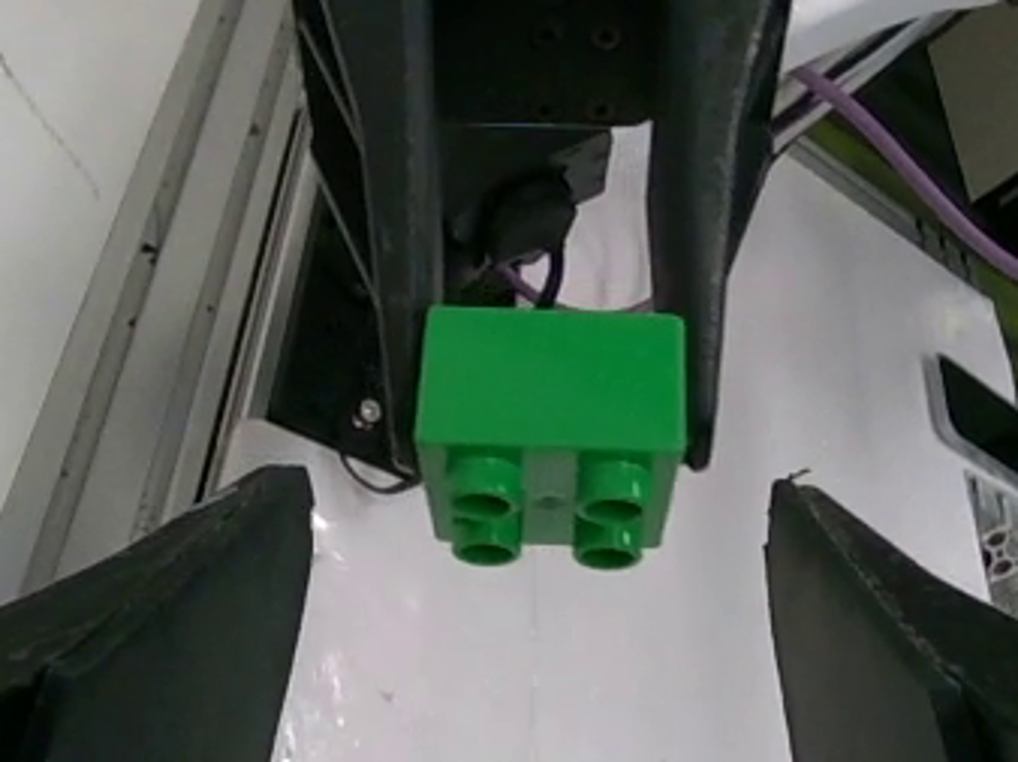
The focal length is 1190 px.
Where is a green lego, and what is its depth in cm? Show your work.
Pixel: (549, 408)
Endpoints: (416, 435), (684, 441)
Size in the image = sqrt((684 - 416)**2 + (441 - 435)**2) = 268 px
True size ~ 3.2 cm
Distance from the camera = focal length * true size / size in the image = 1190 * 3.2 / 268 = 14.2 cm
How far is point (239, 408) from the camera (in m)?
0.455
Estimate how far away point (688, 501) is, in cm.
61.1
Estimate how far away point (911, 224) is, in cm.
96.8
